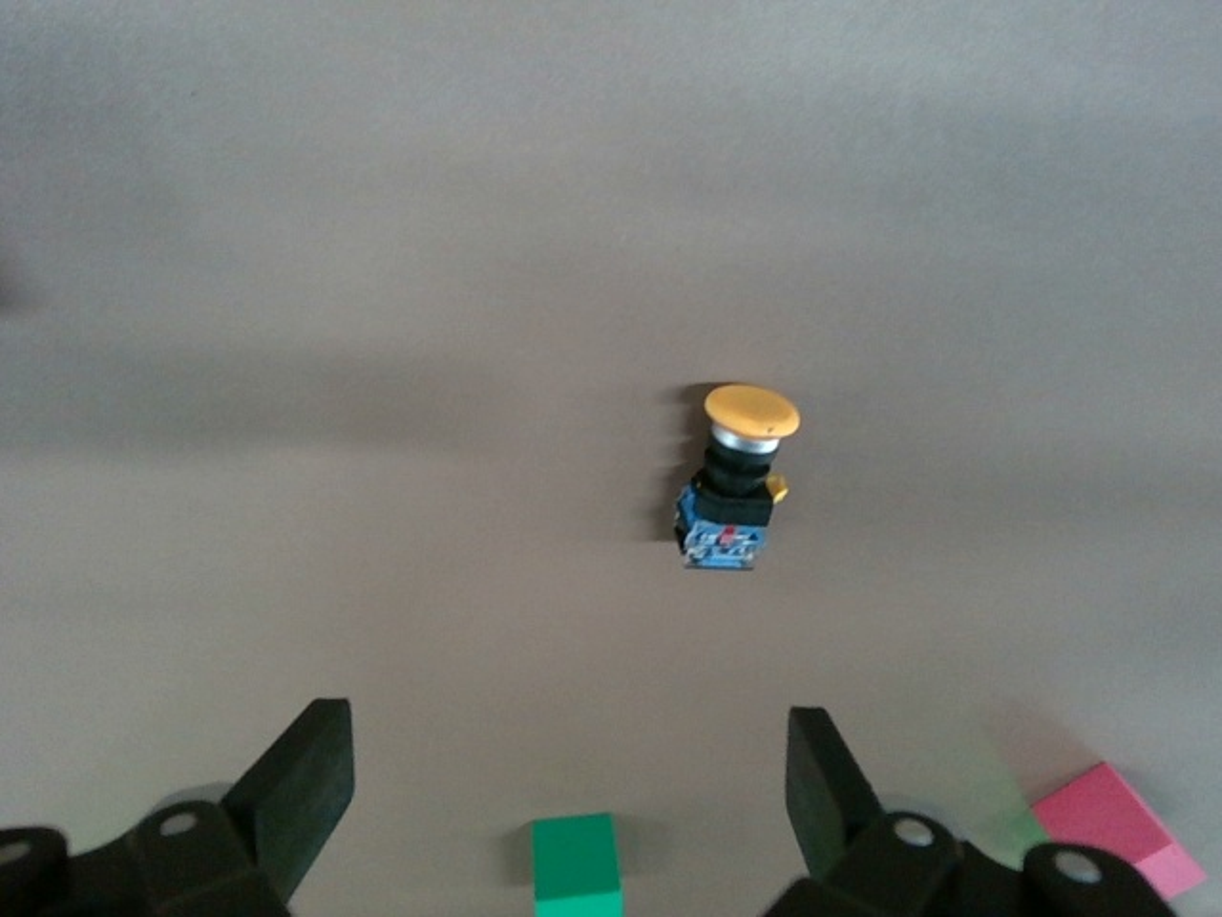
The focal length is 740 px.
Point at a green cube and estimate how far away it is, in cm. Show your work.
Location: (575, 849)
Edge pixels: (535, 868), (617, 864)
Span in pixels = sqrt((617 - 535)^2 + (868 - 864)^2) = 82 px
Actual span ≈ 4.7 cm
Distance = focal length * actual span / span in pixels = 740 * 4.7 / 82 = 42.4 cm
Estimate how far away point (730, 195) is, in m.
0.278
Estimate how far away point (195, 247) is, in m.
0.262
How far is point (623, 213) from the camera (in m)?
0.276
